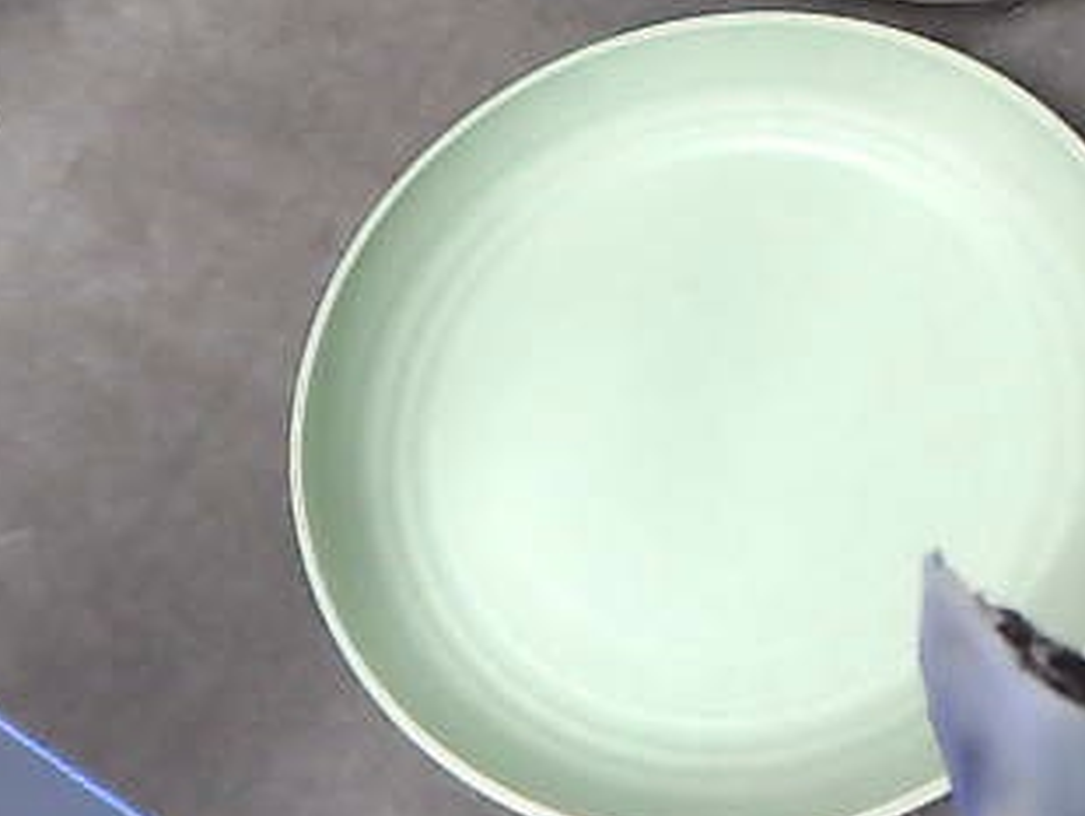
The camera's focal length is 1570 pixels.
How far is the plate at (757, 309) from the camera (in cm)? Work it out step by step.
Actual span ≈ 19.9 cm
Edges: (400, 724), (1067, 130)
Apparent span = √((1067 − 400)² + (724 − 130)²) = 893 px
Depth = focal length × actual span / apparent span = 1570 × 19.9 / 893 = 35.0 cm
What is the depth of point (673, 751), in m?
0.346
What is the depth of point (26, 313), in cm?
47.2
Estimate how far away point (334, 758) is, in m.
0.382
